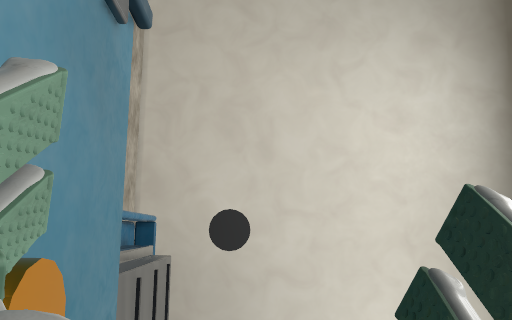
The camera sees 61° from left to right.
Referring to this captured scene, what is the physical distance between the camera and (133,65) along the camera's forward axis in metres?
4.252

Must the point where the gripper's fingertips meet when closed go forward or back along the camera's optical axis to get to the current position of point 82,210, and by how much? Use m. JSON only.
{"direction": "forward", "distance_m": 0.445}

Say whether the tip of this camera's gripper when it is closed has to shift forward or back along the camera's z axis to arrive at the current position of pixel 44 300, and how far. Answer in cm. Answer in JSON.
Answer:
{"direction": "forward", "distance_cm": 3.9}

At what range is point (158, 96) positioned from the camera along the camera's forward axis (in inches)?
180.39

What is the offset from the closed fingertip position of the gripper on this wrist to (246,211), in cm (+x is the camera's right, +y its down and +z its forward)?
(-9.5, 50.7, 429.7)

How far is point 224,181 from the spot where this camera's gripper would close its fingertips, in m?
4.354

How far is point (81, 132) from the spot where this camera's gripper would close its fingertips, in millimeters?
493

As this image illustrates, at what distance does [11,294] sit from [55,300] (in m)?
0.036

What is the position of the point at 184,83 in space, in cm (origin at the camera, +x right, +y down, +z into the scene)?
(-75.4, -80.6, 461.5)

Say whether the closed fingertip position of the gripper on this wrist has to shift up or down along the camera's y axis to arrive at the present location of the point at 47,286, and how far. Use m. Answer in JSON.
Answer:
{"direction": "down", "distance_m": 0.035}

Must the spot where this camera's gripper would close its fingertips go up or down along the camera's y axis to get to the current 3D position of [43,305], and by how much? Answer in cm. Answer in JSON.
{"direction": "down", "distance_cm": 4.2}

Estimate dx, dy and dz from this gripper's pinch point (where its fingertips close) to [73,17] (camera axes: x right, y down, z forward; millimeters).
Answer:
(-220, -187, 403)

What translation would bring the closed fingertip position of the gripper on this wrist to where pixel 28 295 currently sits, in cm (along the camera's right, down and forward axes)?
(-7.9, 3.4, 2.6)

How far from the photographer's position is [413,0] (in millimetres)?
4866

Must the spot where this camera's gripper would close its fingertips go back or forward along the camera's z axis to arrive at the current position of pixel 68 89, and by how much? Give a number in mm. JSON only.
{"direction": "forward", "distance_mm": 392}

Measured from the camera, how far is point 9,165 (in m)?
0.093

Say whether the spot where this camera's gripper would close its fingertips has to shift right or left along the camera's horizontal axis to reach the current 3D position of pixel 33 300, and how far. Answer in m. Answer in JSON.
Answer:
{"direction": "left", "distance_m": 0.079}

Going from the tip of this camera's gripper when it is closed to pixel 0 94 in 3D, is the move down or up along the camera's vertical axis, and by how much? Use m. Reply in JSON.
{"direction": "up", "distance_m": 0.026}
